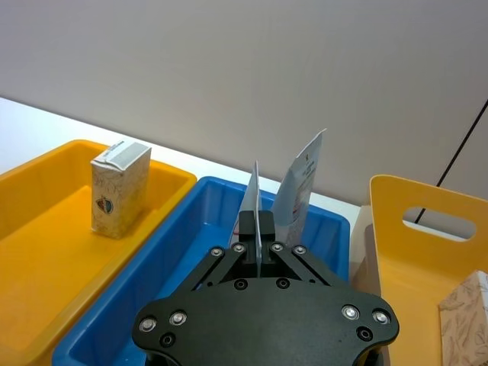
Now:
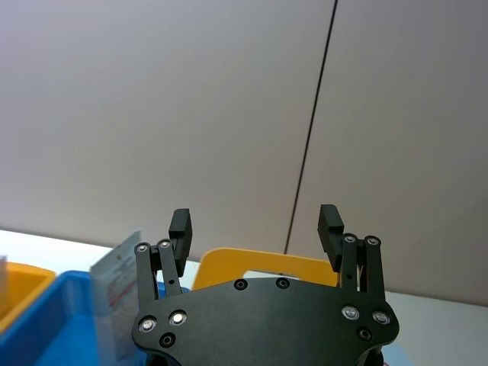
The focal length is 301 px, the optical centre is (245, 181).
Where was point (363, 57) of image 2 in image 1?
out of view
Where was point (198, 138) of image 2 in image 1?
[359, 39]
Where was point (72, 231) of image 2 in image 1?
[189, 143]
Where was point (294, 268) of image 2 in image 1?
[473, 211]
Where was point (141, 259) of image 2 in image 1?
moved
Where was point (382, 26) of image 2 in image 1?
out of view
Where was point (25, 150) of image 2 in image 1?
[152, 45]
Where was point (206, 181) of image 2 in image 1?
[354, 97]
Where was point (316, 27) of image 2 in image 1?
out of view
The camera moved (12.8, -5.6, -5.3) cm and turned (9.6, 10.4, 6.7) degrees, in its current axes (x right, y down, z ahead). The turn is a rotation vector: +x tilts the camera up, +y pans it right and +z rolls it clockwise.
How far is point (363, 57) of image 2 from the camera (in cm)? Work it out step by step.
Same point in image 1: out of view, so can't triangulate
Depth ~ 42.0 cm
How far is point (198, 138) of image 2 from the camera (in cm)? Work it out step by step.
Same point in image 1: (359, 39)
Lens distortion: small
With the camera's turn undone = (359, 39) rotated by (-9.6, -10.4, -6.7) degrees = (282, 93)
Parallax in x = 282 - 198 = 84 px
Pixels from centre = 282 - 245 = 37 px
Depth = (focal length * move right - pixels from centre * move ahead) / parallax = (301 * 12.8 - 37 * (-5.3)) / 84 = (3852.8 - (-196.1)) / 84 = 4048.9 / 84 = 48.2 cm
